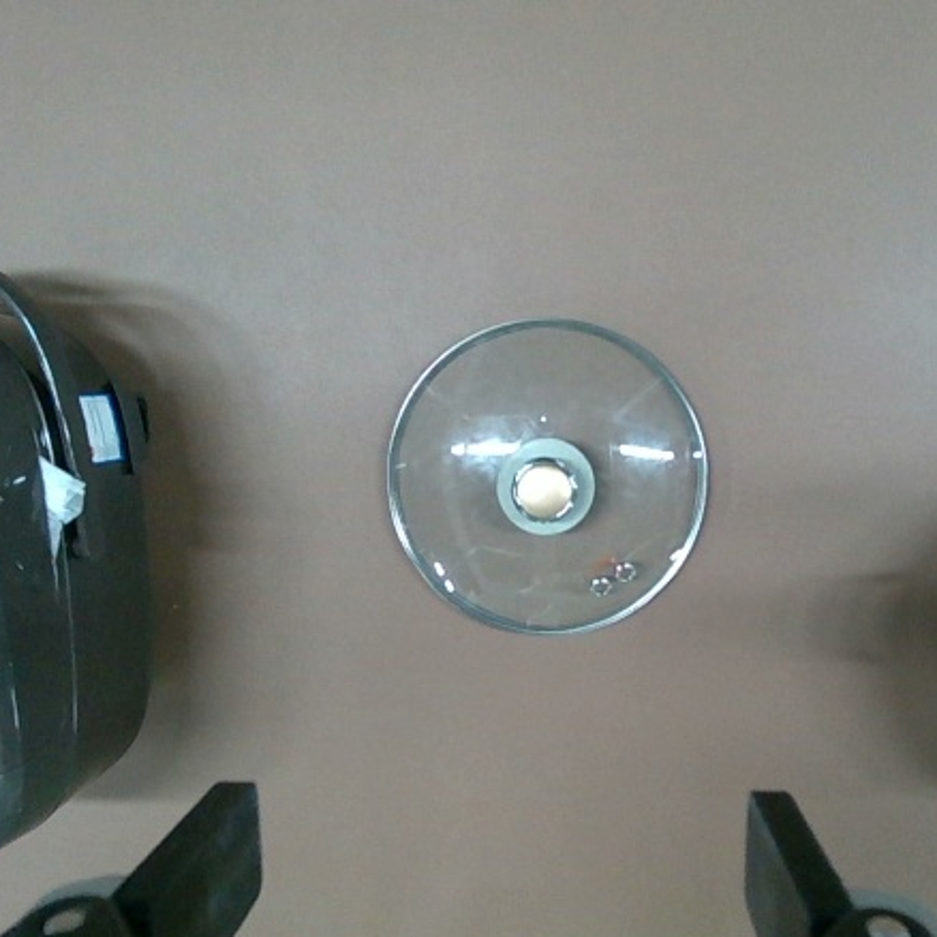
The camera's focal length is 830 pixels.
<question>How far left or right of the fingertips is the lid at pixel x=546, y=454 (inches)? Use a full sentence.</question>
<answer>The arm's lateral step to align the jaws with the lid at pixel x=546, y=454 is 0.1 in right.</answer>
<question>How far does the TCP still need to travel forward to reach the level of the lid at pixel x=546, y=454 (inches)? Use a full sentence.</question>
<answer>For the fingertips to be even with the lid at pixel x=546, y=454, the arm must advance 17.4 in.</answer>
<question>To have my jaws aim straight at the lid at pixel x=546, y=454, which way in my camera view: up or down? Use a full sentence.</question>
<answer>In the camera picture, the jaws need to travel toward the lid at pixel x=546, y=454 by going up.</answer>
